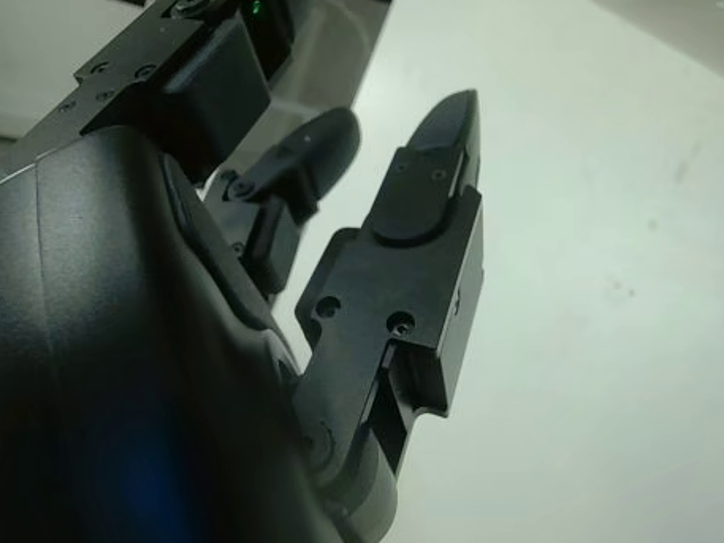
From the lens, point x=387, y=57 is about 45cm away.
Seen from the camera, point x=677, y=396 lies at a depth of 20cm.
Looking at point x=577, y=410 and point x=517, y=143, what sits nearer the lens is point x=577, y=410.
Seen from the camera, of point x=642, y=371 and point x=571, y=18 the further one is point x=571, y=18.
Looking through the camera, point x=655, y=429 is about 21cm away.
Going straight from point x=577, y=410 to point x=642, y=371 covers 4cm.
